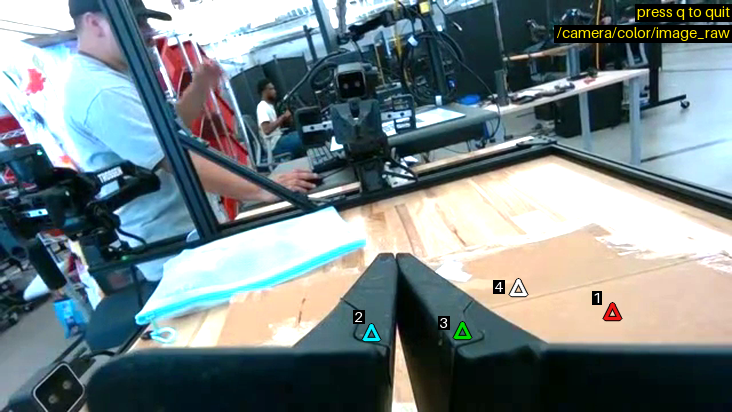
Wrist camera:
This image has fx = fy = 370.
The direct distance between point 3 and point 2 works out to 0.6 inches.
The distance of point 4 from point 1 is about 3.3 inches.
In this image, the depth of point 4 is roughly 14.8 inches.
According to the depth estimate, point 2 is 2.5 inches from the camera.
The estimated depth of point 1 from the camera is 12.4 inches.
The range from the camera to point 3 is 2.5 inches.
